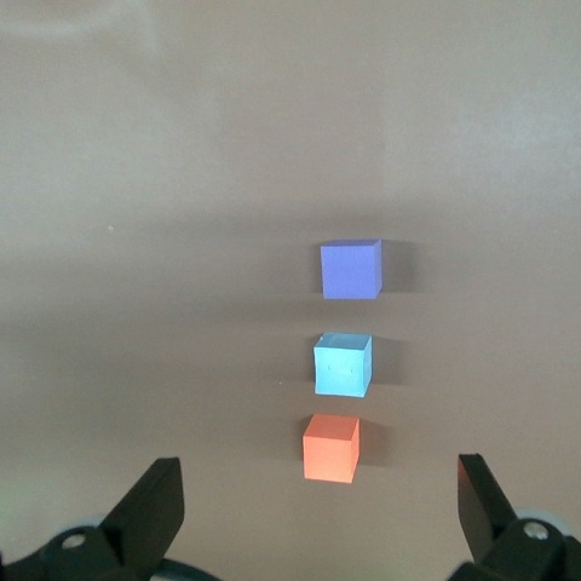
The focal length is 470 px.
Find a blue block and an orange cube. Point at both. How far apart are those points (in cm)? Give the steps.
Blue block: at (341, 363), depth ~ 54.9 cm
Orange cube: at (332, 447), depth ~ 58.7 cm
Gap in the image plane ~ 11.2 cm
Depth gap = 58.7 - 54.9 = 3.8 cm
Total distance = sqrt(gap in the image plane**2 + depth gap**2) = sqrt(11.2**2 + 3.8**2) = 11.8 cm
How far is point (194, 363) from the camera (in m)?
0.664
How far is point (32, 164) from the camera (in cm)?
63.7
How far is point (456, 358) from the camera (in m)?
0.588
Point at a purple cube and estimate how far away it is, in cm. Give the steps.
Position in the image: (351, 268)
Edge pixels: (321, 269), (381, 269)
Span in the image = 381 - 321 = 60 px
Real span ~ 6.8 cm
Distance = focal length * real span / span in the image = 470 * 6.8 / 60 = 53.3 cm
